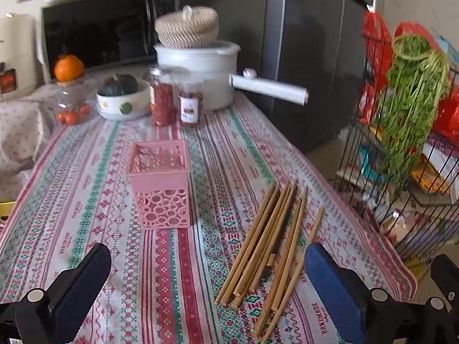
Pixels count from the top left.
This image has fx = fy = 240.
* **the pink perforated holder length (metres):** 0.118
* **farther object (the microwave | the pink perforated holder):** microwave
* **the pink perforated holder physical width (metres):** 0.067
